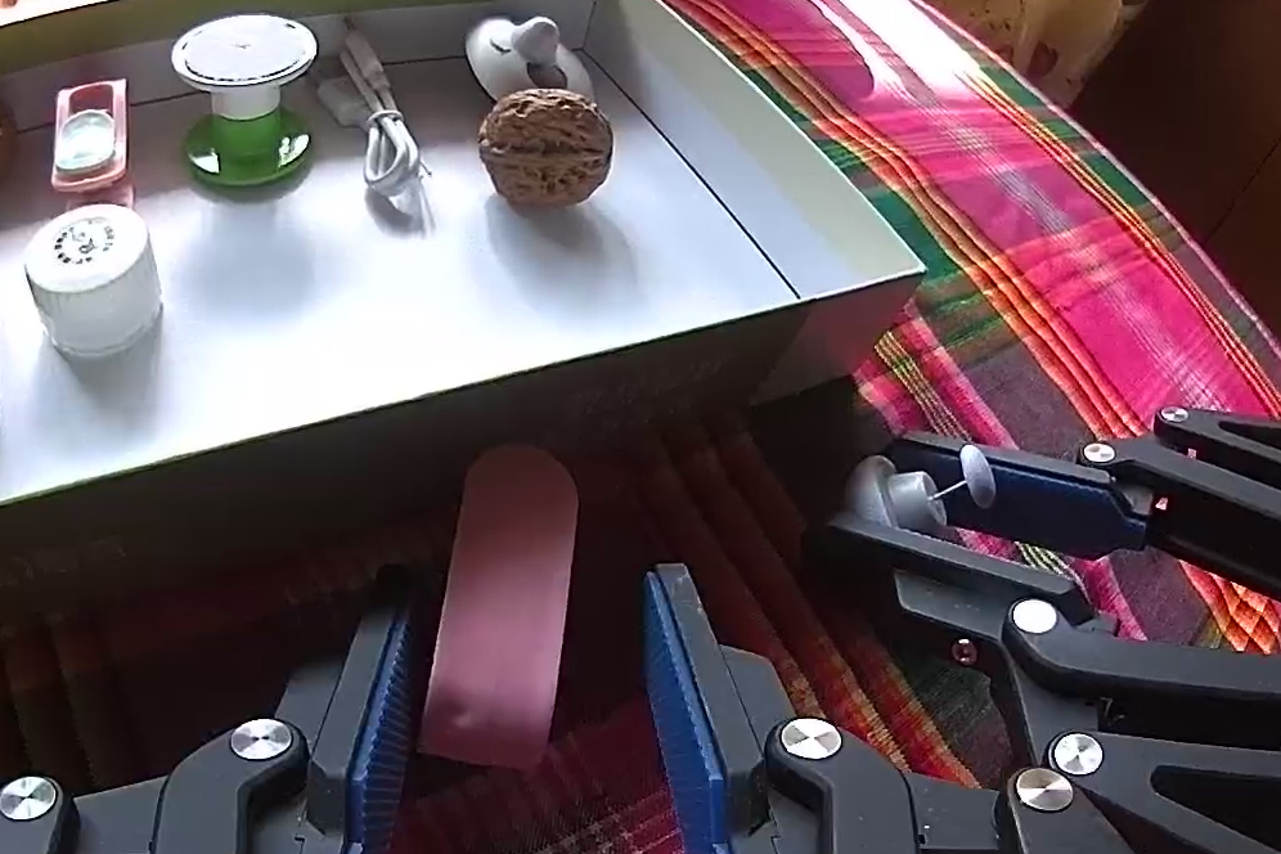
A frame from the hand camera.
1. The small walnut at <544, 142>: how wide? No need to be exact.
approx. 3 centimeters
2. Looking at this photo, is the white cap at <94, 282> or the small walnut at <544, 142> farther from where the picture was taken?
the small walnut
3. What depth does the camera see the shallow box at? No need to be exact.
approx. 16 centimeters
